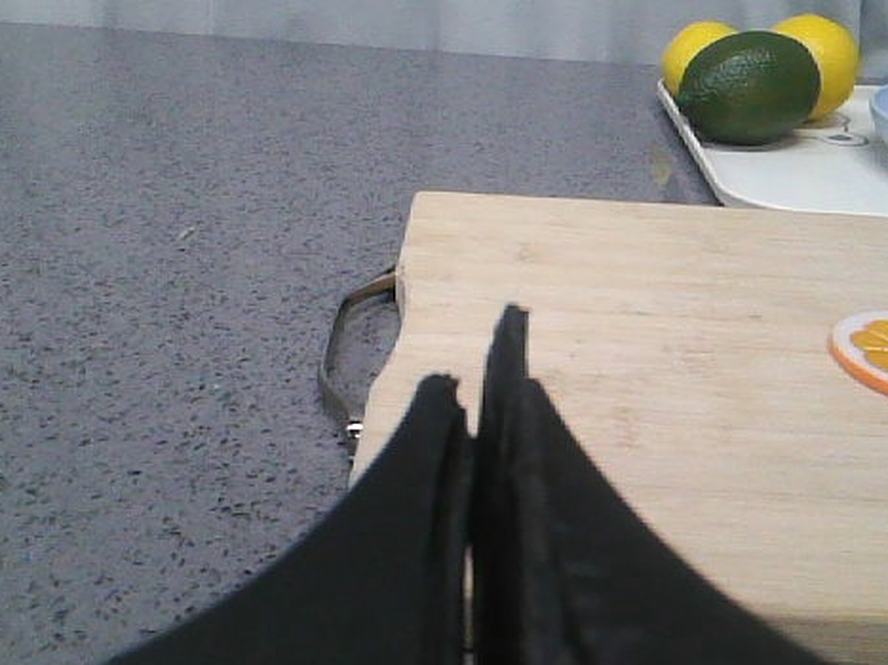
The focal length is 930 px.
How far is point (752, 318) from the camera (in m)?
0.317
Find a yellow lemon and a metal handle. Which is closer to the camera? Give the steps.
Yellow lemon: at (828, 40), depth ≈ 58.1 cm
Metal handle: at (347, 415), depth ≈ 27.1 cm
Comparison: 27.1 < 58.1
Answer: metal handle
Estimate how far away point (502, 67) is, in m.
0.727
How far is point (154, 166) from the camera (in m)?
0.470
